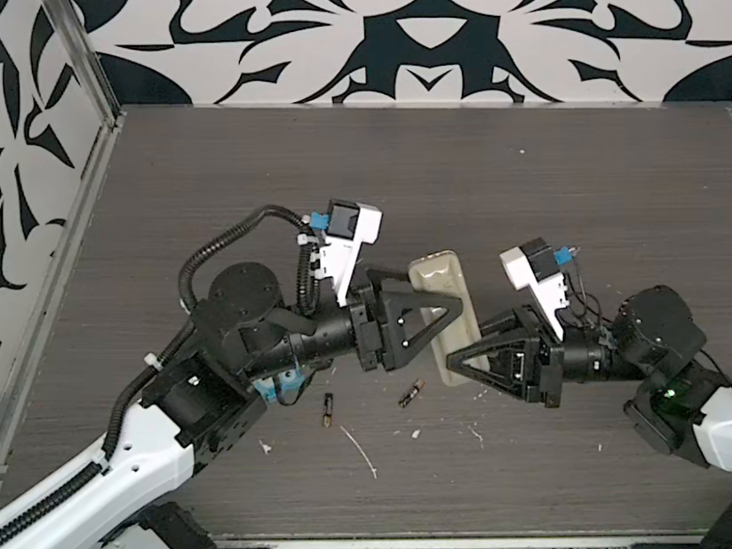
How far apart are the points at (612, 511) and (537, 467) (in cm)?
9.7
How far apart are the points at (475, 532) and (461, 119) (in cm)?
71.2
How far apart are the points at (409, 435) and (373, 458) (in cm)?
5.4
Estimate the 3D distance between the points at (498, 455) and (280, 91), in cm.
73.1
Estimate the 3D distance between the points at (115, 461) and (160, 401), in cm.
5.5
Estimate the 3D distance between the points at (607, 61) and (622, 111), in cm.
10.6
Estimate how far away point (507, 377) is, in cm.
64.8
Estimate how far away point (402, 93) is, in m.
1.26
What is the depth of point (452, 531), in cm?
79.2
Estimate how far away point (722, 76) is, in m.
1.23
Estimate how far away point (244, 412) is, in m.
0.56
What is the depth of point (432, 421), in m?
0.87
